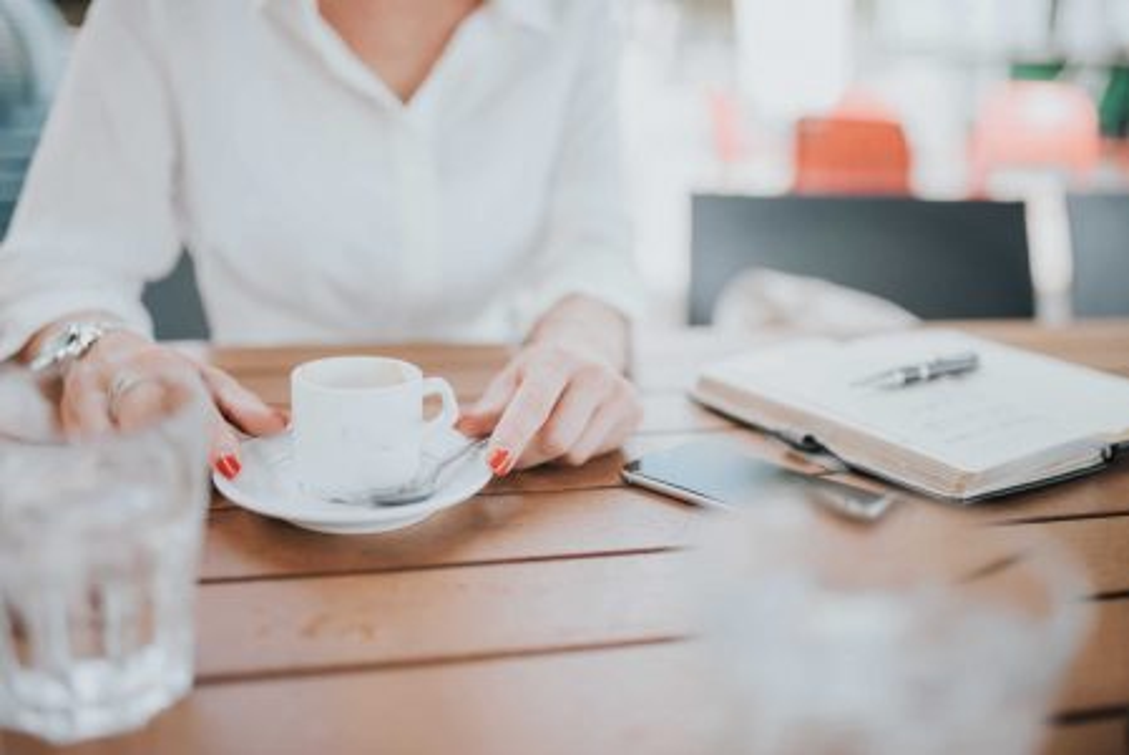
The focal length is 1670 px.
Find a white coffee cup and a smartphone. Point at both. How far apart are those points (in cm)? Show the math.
White coffee cup: pixel (363, 424), depth ≈ 71.3 cm
Smartphone: pixel (745, 481), depth ≈ 78.3 cm
Offset across the image ≈ 17.3 cm
Depth offset = 78.3 - 71.3 = 7.0 cm
Straight-line distance = √(offset across the image² + depth offset²) = √(17.3² + 7.0²) = 18.7 cm
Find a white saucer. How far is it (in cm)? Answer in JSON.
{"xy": [328, 517], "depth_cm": 70.1}
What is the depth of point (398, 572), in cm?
69.7
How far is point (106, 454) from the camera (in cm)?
63.3
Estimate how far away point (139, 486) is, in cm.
62.2
